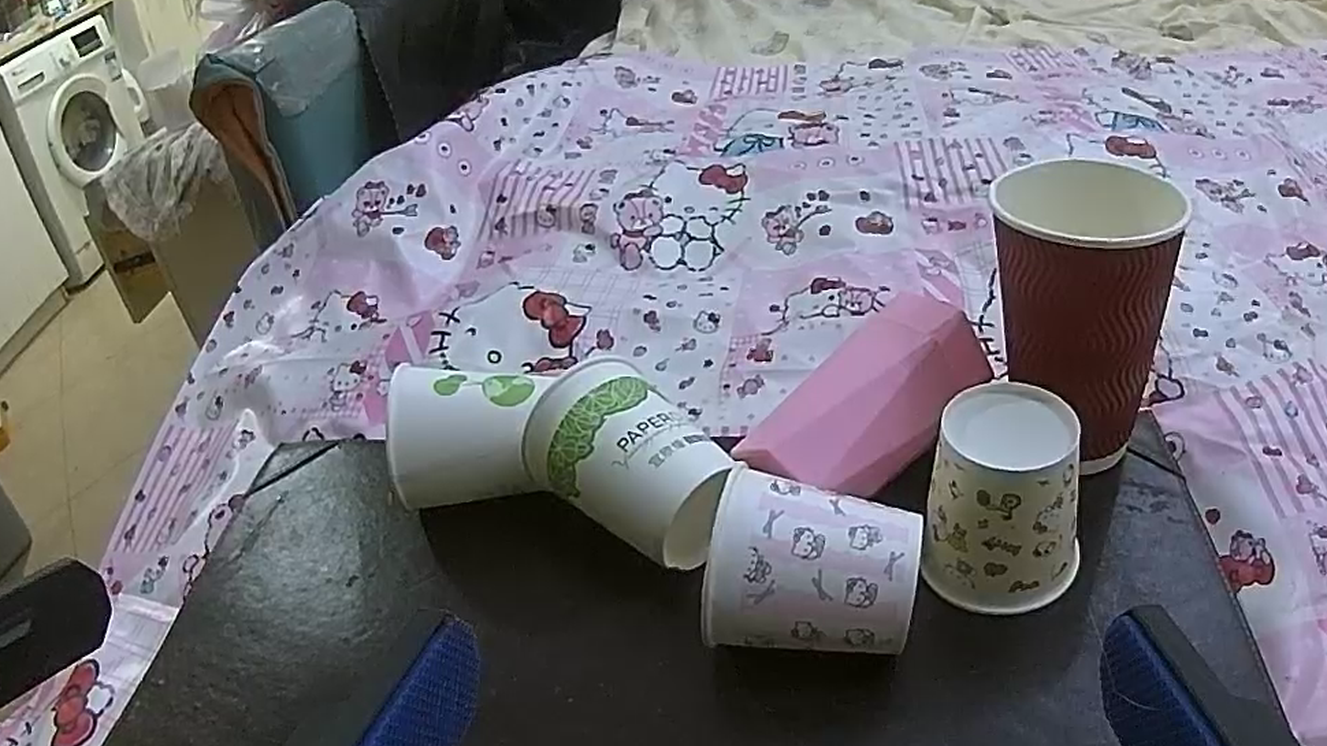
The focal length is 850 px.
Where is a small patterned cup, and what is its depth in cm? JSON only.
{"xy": [1003, 500], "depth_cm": 29.3}
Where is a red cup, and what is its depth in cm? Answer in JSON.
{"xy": [1089, 307], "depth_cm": 31.7}
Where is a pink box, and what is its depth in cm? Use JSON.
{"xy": [865, 409], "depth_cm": 35.2}
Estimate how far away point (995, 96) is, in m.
0.739
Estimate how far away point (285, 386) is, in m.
0.463
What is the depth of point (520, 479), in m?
0.367
